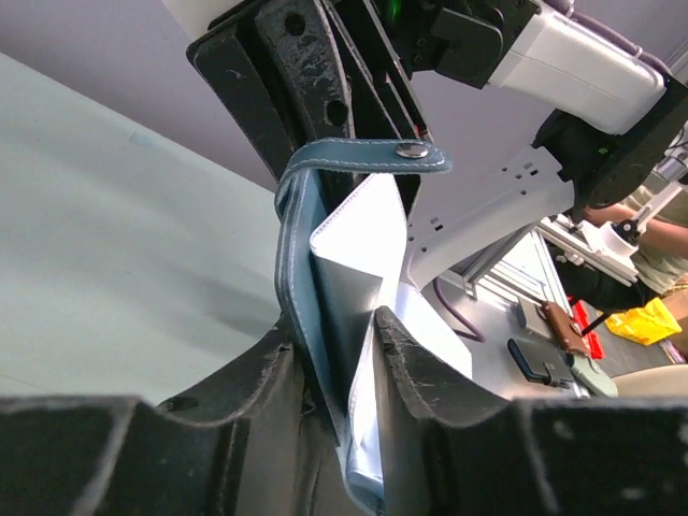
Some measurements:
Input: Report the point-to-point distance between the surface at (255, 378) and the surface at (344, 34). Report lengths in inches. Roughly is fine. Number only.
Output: 6
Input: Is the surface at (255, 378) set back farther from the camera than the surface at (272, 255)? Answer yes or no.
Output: no
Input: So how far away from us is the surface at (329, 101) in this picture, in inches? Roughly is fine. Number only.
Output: 7
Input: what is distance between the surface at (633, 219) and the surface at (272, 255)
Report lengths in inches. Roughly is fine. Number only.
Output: 42
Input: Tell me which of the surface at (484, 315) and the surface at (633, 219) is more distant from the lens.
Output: surface at (633, 219)
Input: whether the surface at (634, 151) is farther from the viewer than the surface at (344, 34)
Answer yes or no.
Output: yes
